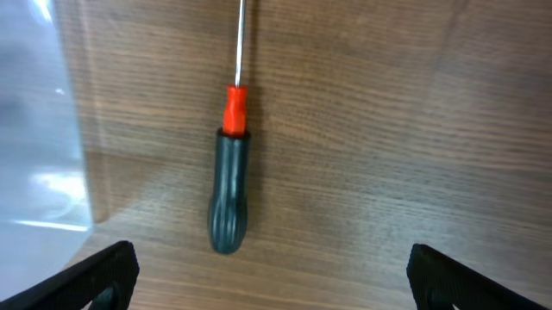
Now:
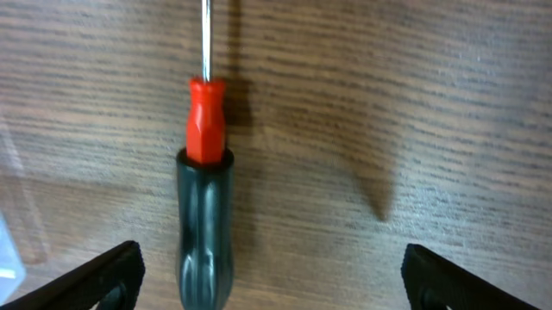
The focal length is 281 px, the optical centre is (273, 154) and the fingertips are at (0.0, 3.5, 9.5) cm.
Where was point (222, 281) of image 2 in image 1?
[240, 222]
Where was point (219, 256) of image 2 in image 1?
[239, 200]
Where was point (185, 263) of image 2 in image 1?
[217, 204]
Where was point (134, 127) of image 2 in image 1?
[186, 116]
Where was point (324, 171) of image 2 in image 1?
[307, 146]
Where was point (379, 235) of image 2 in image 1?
[347, 192]
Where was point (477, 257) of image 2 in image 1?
[413, 208]
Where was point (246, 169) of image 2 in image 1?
[257, 144]
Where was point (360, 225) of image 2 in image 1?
[334, 184]
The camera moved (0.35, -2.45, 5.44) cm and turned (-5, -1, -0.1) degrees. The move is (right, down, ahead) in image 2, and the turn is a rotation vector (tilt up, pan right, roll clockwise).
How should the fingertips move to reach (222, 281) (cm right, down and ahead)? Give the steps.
In image 1: (240, 222)
Lens distortion: small
Corrected for the turn = (240, 222) rotated by (5, 1, 0.1) degrees = (245, 196)
Disparity in y = 196 - 281 = -85 px
Pixels from centre = 196 - 154 = 42 px
Depth = (focal length · move down - pixels from centre · move ahead) / disparity = (281 · (-2.45) - 42 · 5.44) / (-85) = (-688.45 - 228.48) / (-85) = -916.93 / (-85) = 10.8 cm
Right of the camera = (x - centre x) · depth / focal length = (222 - 273) · 10.8 / 281 = -2.0 cm
Down from the camera = (y - centre y) · depth / focal length = (281 - 154) · 10.8 / 281 = 4.9 cm
Offset = (right, down, depth) - fingertips = (-2.0, 4.9, 10.8) - (0.0, 3.5, 9.5) = (-2.0, 1.4, 1.3) cm
If I closed now, would that point be between the fingertips? no
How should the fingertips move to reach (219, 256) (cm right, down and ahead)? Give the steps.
In image 1: (239, 200)
Lens distortion: small
Corrected for the turn = (239, 200) rotated by (5, 1, 0.1) degrees = (244, 175)
Disparity in y = 175 - 256 = -81 px
Pixels from centre = 175 - 154 = 21 px
Depth = (focal length · move down - pixels from centre · move ahead) / disparity = (281 · (-2.45) - 21 · 5.44) / (-81) = (-688.45 - 114.24) / (-81) = -802.69 / (-81) = 9.9 cm
Right of the camera = (x - centre x) · depth / focal length = (219 - 273) · 9.9 / 281 = -1.9 cm
Down from the camera = (y - centre y) · depth / focal length = (256 - 154) · 9.9 / 281 = 3.6 cm
Offset = (right, down, depth) - fingertips = (-1.9, 3.6, 9.9) - (0.0, 3.5, 9.5) = (-1.9, 0.1, 0.4) cm
If I closed now, would that point be between the fingertips? yes
